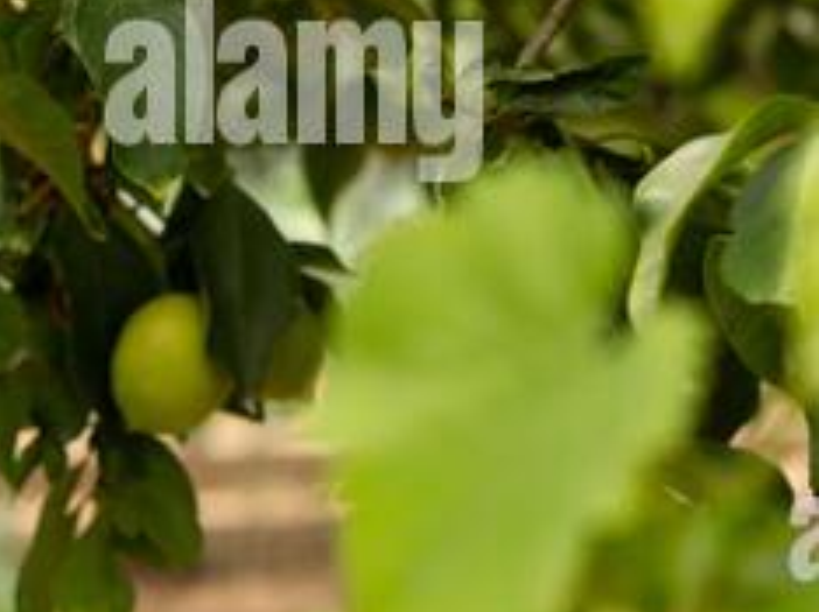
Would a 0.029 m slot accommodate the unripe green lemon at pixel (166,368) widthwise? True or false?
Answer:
False.
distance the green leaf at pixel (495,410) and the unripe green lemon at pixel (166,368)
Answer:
0.8 m.
